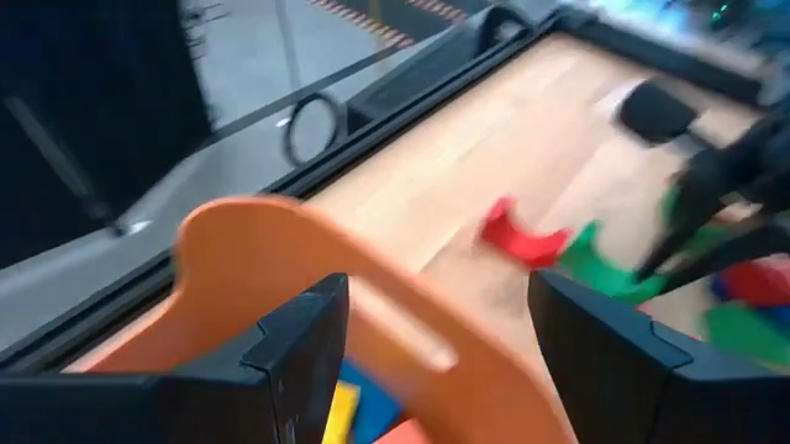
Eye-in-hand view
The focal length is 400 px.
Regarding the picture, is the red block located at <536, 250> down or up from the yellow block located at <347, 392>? Up.
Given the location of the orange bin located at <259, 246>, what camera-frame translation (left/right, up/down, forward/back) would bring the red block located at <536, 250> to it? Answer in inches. Left by 6.7 in, then up by 0.4 in, then back by 4.8 in.
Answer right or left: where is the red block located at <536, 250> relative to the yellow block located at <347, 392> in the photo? Right.
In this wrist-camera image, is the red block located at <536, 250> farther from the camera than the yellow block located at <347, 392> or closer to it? Farther.
